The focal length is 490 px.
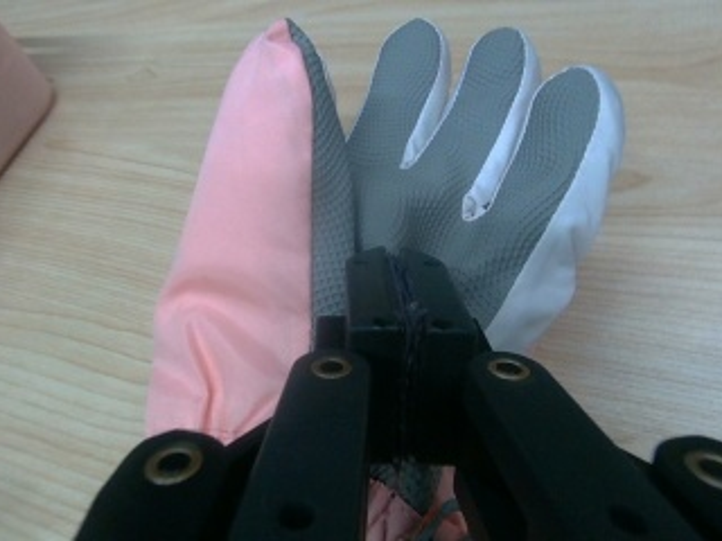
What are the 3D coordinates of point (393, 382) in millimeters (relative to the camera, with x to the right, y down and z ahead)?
(5, 19, 82)

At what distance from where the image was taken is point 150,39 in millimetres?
306

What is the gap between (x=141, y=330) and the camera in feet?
0.640

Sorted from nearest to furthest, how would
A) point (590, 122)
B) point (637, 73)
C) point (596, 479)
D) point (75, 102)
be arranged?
point (596, 479)
point (590, 122)
point (637, 73)
point (75, 102)

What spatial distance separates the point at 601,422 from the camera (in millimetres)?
143

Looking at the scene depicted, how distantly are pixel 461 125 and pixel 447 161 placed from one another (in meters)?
0.012

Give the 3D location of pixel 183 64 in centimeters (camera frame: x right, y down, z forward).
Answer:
(-10.5, -12.2, 28.4)

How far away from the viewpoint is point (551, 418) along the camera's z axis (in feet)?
0.207

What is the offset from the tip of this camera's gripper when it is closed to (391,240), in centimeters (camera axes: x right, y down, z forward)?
(0.3, -1.6, 1.2)

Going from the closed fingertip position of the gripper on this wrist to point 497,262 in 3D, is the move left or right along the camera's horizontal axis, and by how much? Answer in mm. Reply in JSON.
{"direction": "right", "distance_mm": 25}

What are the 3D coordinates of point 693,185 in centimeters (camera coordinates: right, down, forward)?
(11.5, -2.9, 17.3)

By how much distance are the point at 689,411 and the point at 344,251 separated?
4.24 inches

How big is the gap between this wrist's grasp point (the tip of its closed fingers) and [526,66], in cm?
7.5

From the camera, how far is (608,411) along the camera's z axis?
14.4 cm

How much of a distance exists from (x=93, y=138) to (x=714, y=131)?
29.2 centimetres

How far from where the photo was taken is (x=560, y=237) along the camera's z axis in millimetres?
104

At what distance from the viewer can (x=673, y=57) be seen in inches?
7.99

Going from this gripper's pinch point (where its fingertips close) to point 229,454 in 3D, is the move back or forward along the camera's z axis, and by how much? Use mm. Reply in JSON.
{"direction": "back", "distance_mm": 52}

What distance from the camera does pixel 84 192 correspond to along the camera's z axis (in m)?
0.247

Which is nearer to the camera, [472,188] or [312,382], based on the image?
[312,382]

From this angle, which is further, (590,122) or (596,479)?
(590,122)

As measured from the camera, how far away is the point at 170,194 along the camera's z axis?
231 mm

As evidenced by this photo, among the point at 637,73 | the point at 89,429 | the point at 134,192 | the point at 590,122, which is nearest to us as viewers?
the point at 590,122

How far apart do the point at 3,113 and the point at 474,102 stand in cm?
26.8

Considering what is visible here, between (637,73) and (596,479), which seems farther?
(637,73)

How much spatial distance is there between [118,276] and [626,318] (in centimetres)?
19.9

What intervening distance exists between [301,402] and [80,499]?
0.485ft
